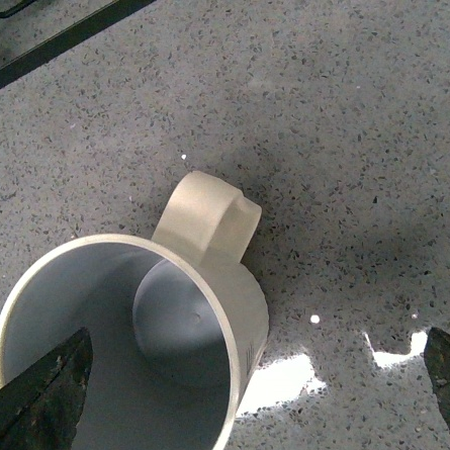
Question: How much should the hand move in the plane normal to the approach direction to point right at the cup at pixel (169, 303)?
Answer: 34 millimetres left and 65 millimetres down

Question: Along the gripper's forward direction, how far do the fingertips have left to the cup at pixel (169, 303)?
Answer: roughly 96 millimetres

